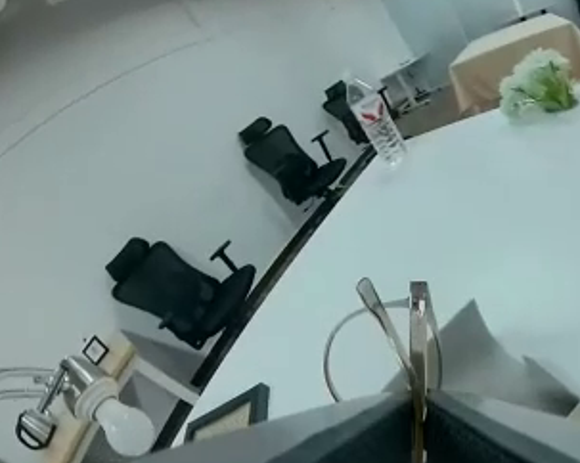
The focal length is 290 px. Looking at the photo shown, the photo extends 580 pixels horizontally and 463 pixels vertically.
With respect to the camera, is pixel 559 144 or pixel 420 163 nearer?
pixel 559 144

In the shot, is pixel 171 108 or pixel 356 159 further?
pixel 356 159

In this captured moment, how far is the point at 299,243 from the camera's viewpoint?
9.932ft

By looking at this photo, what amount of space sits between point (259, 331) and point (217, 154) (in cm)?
247.3

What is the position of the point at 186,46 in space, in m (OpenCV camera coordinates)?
(-1.072, -1.679, 2.636)

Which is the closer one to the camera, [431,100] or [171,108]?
[171,108]

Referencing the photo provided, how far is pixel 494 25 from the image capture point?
3146mm

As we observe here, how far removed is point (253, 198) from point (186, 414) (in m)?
1.873

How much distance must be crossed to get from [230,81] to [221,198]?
3.880ft

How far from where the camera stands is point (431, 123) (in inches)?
123.28

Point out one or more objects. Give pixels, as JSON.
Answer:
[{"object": "open glasses case", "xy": [498, 360]}]

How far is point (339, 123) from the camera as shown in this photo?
3.610 meters

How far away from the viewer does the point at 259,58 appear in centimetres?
308.0

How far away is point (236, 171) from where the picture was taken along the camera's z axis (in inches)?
109.34

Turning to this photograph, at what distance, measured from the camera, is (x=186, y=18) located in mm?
2646

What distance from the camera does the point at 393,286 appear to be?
0.314 meters

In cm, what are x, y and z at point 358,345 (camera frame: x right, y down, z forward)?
(6.5, 11.9, 28.3)

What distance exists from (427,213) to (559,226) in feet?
0.636
